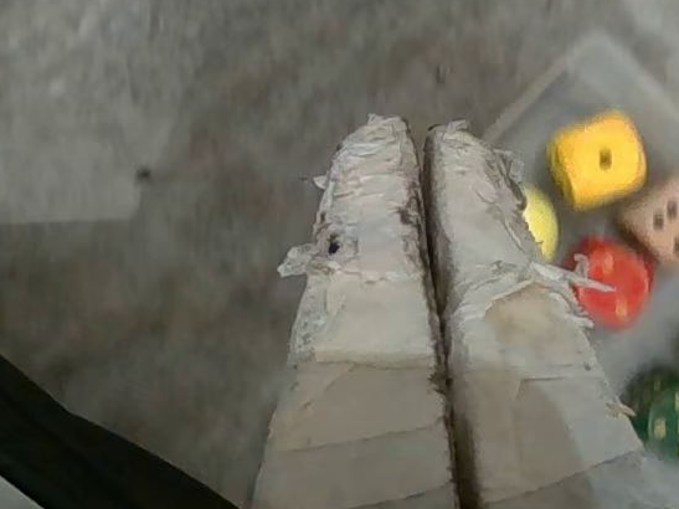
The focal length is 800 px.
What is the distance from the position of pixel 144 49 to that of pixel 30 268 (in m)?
0.180

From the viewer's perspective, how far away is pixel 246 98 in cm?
55.8

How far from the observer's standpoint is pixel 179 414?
1.943 ft

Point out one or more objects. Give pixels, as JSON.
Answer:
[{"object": "ball", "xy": [540, 220]}]

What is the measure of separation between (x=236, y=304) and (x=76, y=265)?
0.395 ft

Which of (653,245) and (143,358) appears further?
(143,358)

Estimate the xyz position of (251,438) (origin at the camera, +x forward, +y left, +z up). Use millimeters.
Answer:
(592, 65, -133)

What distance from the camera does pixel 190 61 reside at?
55.7 cm

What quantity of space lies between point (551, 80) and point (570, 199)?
8.5cm

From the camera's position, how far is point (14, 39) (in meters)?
0.562

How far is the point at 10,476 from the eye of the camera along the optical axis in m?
0.343

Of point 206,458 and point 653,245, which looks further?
point 206,458

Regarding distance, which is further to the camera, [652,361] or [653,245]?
[652,361]

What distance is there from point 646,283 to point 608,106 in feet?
0.396

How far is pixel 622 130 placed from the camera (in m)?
0.496

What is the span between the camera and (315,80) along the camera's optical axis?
0.553m

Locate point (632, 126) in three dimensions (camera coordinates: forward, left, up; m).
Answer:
(0.530, -0.197, 0.087)

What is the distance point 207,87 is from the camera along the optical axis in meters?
0.559
